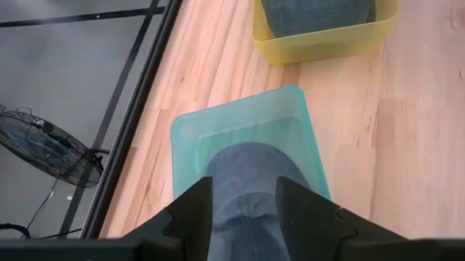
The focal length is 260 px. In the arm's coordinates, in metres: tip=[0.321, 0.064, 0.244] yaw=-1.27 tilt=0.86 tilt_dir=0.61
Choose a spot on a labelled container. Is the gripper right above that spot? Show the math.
Labelled container: pixel (355, 40)
Spot straight below the gripper: (298, 244)
Gap right in the image ~ 0.114 m
Gap up in the image ~ 0.256 m
Image right, in the arm's axes = (cos(yaw), sin(yaw)) = (cos(-1.27), sin(-1.27)) = (0.296, -0.955)
Image up, in the arm's axes = (-sin(yaw), cos(yaw)) = (0.955, 0.296)
Move = gap right * image right + gap up * image up = 0.114 * (0.296, -0.955) + 0.256 * (0.955, 0.296) = (0.278, -0.033) m
Target = tip + move = (0.321, 0.064) + (0.278, -0.033) = (0.599, 0.031) m
Length of the move = sqrt(0.278**2 + (-0.033)**2) = 0.280 m
Lined up (within 0.02 m)? 0.280 >= 0.02, so no
